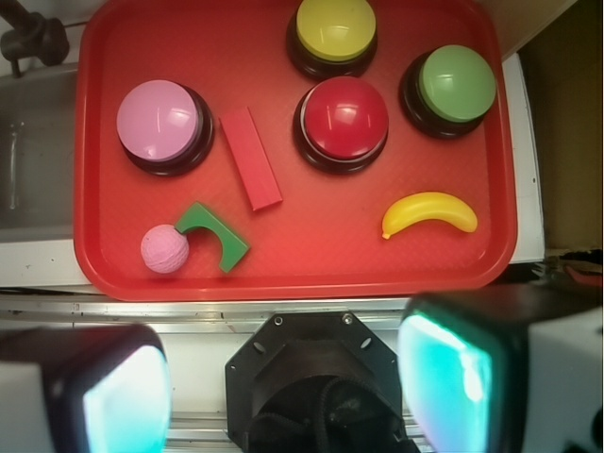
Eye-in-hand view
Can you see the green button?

Yes.

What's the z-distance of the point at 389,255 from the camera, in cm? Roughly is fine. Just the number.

29

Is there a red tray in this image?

Yes.

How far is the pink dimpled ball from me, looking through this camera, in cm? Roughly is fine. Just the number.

25

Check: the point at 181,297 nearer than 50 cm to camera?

Yes.

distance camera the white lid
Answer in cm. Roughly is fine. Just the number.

Not found.

